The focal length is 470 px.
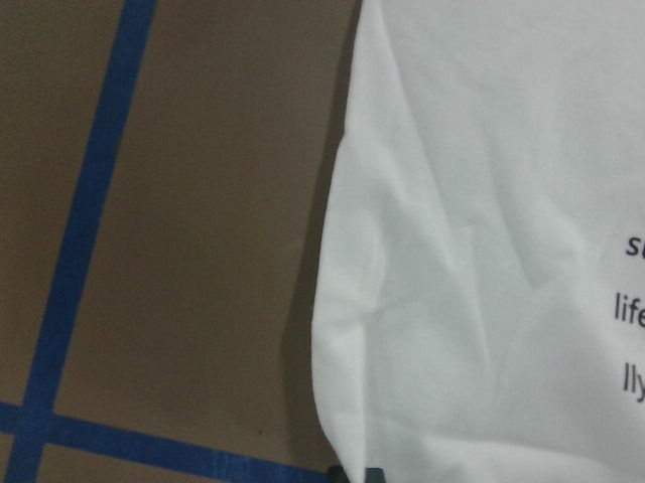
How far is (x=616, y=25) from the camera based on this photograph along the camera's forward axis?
0.530ft

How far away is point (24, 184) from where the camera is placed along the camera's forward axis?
0.500ft

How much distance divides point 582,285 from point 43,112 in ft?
0.612

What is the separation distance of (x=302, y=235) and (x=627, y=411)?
121 mm

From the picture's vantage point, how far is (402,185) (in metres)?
0.156

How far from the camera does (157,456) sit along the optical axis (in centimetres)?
15.5

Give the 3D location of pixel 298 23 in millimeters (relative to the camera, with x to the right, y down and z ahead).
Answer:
(-8, -74, 157)

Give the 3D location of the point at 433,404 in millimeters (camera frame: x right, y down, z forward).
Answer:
(37, 53, 155)

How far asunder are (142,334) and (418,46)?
133 mm

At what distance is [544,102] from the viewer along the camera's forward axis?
0.528 ft

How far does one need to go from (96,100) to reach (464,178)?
0.124 meters

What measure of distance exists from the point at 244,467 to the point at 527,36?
0.175m

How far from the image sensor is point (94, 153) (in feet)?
0.504

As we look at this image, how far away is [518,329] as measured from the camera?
0.159m

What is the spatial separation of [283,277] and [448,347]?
0.060m

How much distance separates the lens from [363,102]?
157mm

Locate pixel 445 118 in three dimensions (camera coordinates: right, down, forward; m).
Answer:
(0.041, -0.043, 0.158)

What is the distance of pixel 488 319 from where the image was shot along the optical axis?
0.158m
